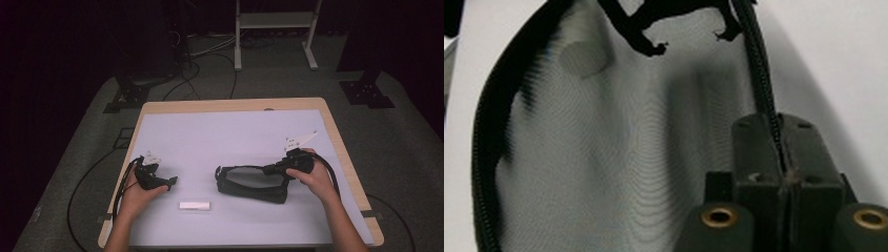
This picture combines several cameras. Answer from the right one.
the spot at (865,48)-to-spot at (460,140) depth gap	7.6 centimetres
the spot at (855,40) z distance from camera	21.6 centimetres
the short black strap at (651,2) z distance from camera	21.8 centimetres
